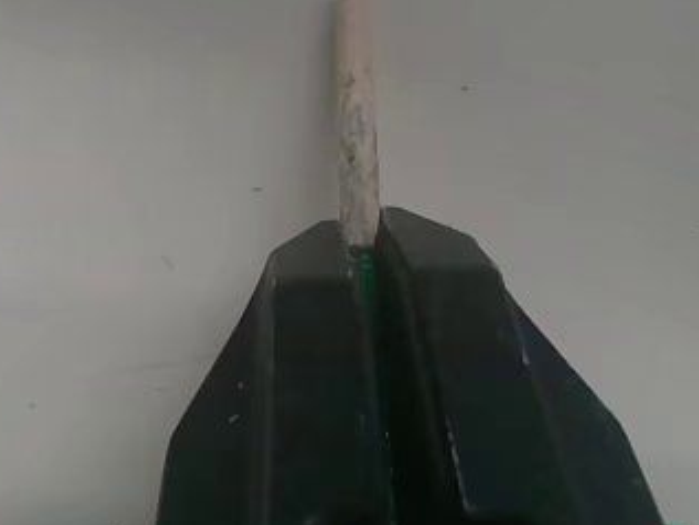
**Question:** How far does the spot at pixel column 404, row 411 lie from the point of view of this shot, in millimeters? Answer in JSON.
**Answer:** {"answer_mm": 73}

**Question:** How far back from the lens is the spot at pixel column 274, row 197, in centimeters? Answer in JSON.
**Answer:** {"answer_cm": 10.8}

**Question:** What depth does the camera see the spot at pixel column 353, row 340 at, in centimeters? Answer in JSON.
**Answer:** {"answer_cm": 7.1}

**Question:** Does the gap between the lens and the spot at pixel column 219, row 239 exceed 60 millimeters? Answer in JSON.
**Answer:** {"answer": true}

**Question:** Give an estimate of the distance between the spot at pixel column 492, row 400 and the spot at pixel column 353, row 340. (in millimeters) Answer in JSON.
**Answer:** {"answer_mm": 12}

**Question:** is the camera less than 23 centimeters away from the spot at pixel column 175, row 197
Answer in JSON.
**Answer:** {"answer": true}

